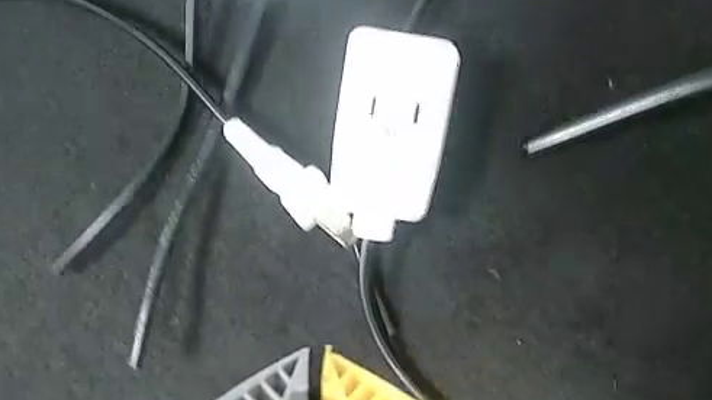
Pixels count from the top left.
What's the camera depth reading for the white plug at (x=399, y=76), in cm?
~17.5 cm

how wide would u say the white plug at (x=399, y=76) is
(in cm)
~3.1 cm

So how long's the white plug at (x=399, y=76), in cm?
~5.6 cm

